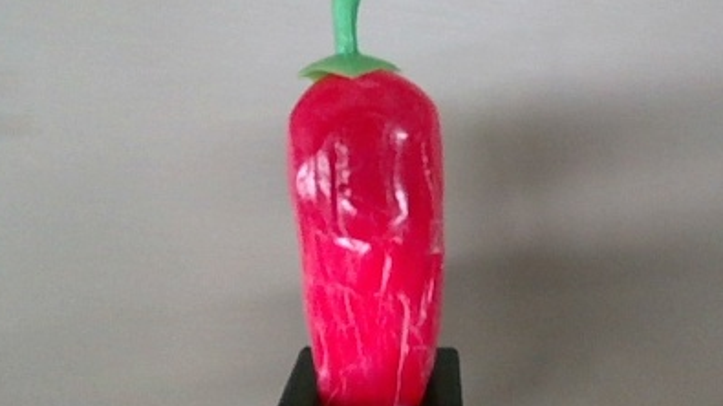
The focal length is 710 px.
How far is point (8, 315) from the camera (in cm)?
29.6
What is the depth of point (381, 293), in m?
0.123
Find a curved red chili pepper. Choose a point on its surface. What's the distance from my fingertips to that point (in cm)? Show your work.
Where the fingertips would meet: at (376, 389), depth ≈ 16.4 cm
Curved red chili pepper: at (365, 127), depth ≈ 12.1 cm
Ahead = object depth - fingertip depth = 12.1 - 16.4 = -4.3 cm
Right of the fingertips ≈ 0.1 cm
Down from the fingertips ≈ -6.1 cm
Distance = sqrt(ahead^2 + right^2 + down^2) = sqrt((-4.3)^2 + 0.1^2 + (-6.1)^2) = 7.5 cm
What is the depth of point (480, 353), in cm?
28.0
